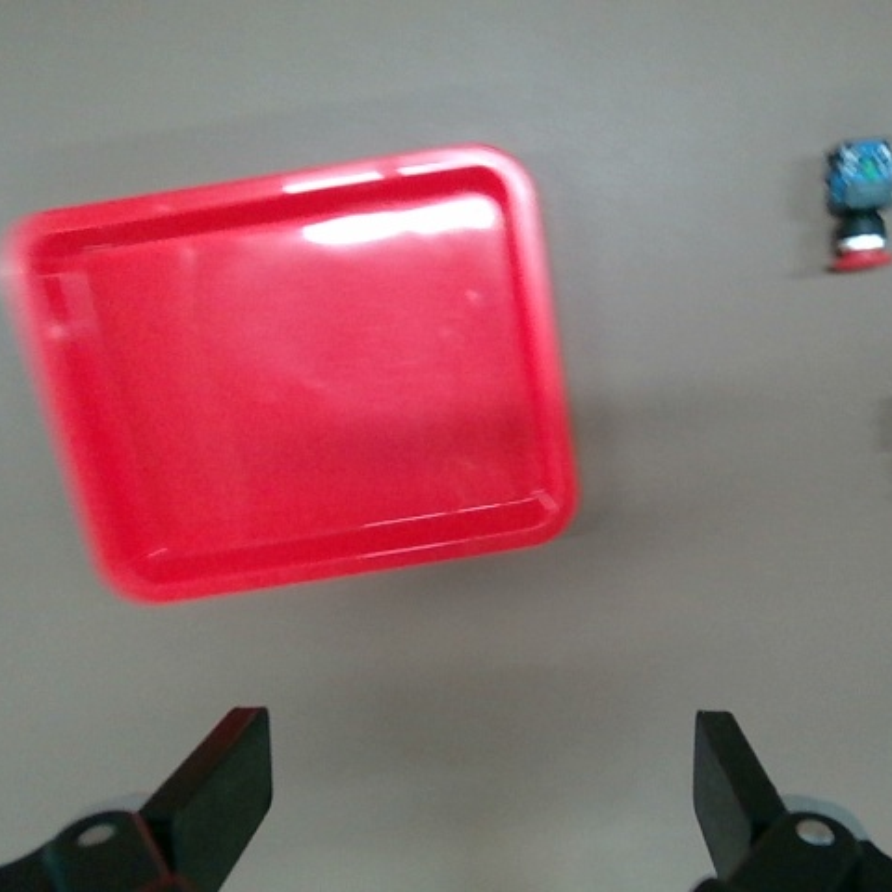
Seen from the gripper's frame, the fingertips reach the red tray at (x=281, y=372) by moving 160 mm to the left, 89 mm up and 337 mm forward.
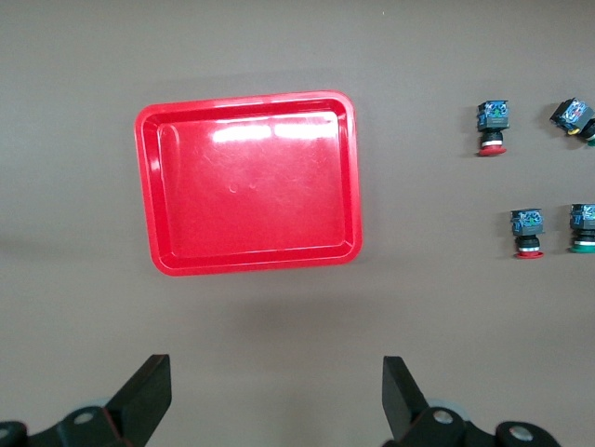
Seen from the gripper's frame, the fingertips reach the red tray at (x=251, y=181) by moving 68 mm to the left, 100 mm up and 421 mm forward.
